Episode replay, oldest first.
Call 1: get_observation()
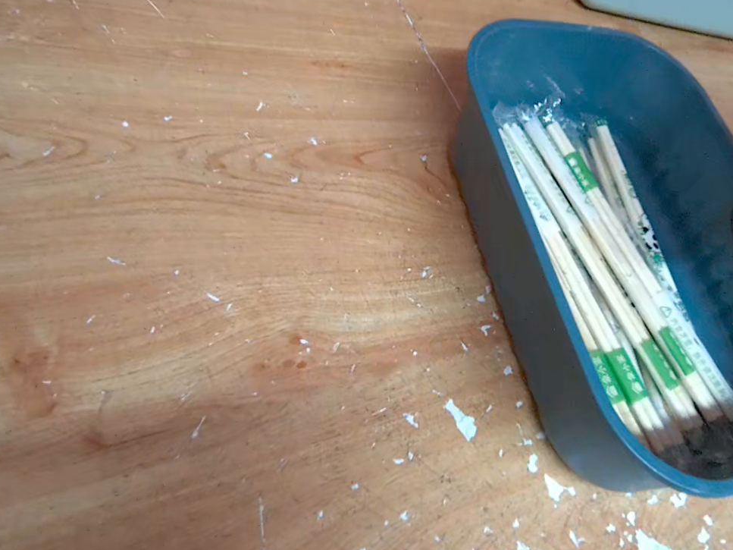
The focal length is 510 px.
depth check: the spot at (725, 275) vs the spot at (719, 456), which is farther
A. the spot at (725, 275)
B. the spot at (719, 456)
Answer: A. the spot at (725, 275)
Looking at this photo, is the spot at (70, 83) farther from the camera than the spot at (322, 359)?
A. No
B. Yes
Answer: B. Yes
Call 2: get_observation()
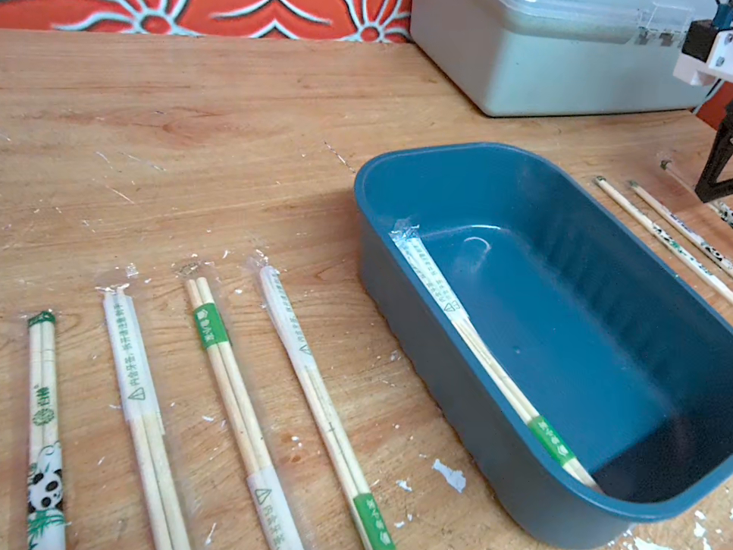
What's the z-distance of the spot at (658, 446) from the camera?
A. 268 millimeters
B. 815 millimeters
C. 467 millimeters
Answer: A. 268 millimeters
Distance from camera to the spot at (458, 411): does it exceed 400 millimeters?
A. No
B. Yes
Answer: A. No
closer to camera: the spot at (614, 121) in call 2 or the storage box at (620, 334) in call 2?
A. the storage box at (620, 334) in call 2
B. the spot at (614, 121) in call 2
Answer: A. the storage box at (620, 334) in call 2
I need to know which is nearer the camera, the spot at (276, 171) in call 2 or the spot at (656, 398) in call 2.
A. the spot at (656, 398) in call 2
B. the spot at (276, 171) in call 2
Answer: A. the spot at (656, 398) in call 2
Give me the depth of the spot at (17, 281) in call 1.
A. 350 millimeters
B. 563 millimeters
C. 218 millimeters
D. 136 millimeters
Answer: C. 218 millimeters
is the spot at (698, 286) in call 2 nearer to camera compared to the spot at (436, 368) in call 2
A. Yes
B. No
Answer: B. No
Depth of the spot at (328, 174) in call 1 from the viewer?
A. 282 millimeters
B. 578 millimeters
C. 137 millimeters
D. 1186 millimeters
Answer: A. 282 millimeters
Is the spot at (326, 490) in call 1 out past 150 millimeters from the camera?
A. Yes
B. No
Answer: A. Yes
